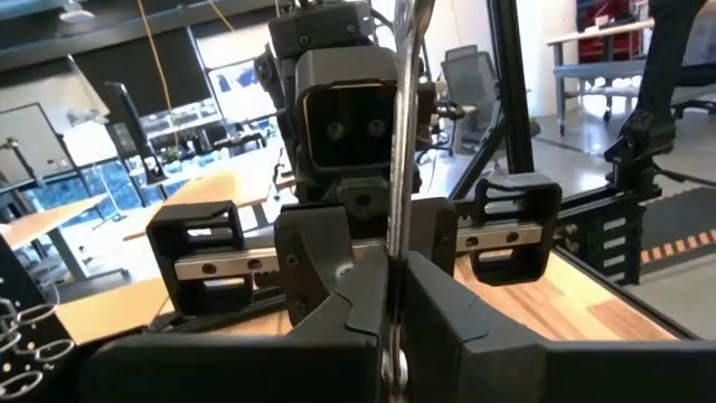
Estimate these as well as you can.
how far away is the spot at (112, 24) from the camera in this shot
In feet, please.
12.7 feet
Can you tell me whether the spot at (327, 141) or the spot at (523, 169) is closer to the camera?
The spot at (327, 141)
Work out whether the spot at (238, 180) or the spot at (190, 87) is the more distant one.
The spot at (190, 87)
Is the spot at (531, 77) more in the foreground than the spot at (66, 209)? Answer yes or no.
No
